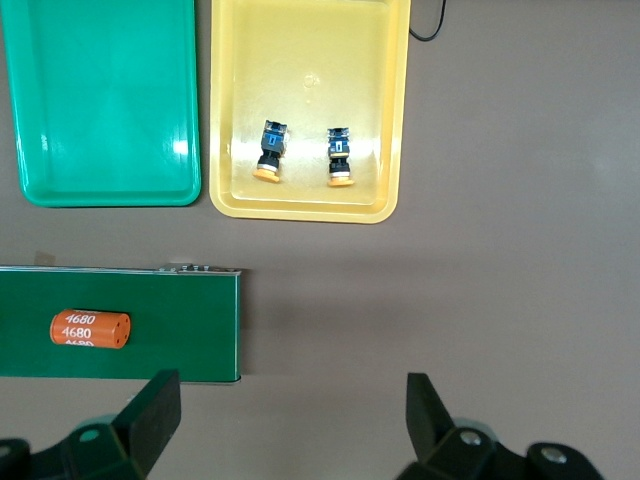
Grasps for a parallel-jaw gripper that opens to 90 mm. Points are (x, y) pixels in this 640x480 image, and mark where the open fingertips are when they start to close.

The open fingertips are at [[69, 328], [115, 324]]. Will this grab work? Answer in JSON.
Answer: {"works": false, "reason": "too_narrow"}

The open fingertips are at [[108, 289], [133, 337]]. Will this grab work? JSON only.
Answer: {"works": false, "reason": "slips"}

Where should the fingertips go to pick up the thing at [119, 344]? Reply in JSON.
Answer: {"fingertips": [[92, 303], [92, 348]]}

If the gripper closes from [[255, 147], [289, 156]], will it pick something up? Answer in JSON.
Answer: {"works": true}

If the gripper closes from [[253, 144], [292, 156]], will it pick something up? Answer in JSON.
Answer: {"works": true}

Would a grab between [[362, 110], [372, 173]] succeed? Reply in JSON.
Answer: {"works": false, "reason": "misses"}

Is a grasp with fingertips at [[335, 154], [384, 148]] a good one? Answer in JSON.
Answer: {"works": false, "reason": "finger_hits_object"}

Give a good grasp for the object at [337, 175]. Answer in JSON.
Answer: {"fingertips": [[321, 159], [354, 156]]}

